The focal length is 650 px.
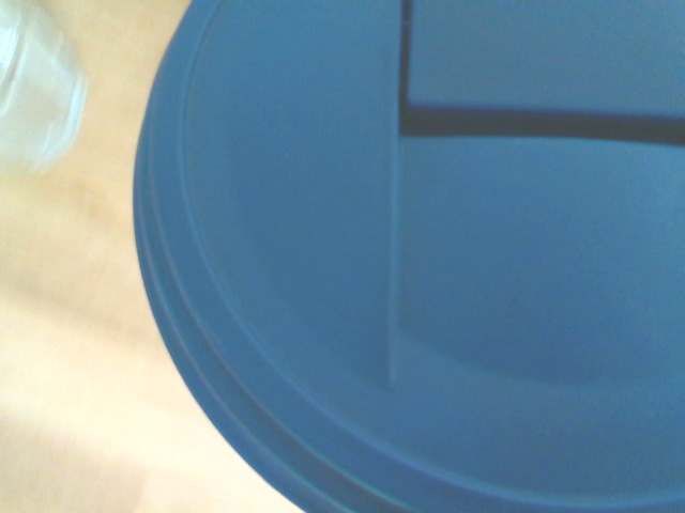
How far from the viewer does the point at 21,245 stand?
1.204ft

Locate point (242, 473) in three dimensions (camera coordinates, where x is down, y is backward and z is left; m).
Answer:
(0.125, -0.365, 0.057)

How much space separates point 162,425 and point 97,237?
0.367 ft

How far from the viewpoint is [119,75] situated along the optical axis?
36.8 centimetres

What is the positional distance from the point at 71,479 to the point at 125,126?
201 millimetres

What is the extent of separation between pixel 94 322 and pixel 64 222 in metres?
0.058

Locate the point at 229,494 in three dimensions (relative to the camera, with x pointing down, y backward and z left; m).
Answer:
(0.137, -0.367, 0.064)

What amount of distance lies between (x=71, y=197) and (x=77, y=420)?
0.413 ft

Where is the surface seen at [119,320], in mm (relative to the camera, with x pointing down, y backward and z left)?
(39, -366, 126)

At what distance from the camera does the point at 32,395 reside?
0.368 meters

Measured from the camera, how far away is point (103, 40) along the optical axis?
368 mm

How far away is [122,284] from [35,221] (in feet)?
0.197

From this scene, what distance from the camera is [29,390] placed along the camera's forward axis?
36.8cm

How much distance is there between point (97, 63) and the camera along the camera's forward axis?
368mm

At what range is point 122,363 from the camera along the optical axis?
1.200ft

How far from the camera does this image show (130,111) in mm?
368

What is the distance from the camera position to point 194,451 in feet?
1.205

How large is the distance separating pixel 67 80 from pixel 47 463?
21.4cm
